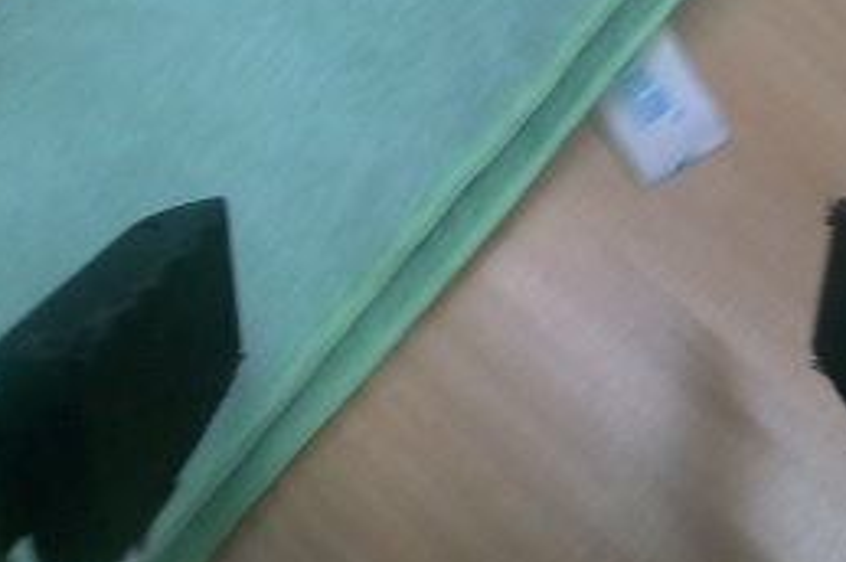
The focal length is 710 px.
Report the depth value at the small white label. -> 144 mm
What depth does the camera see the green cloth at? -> 150 mm
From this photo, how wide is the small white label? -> 21 mm
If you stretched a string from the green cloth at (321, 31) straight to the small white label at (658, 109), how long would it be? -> 72 mm
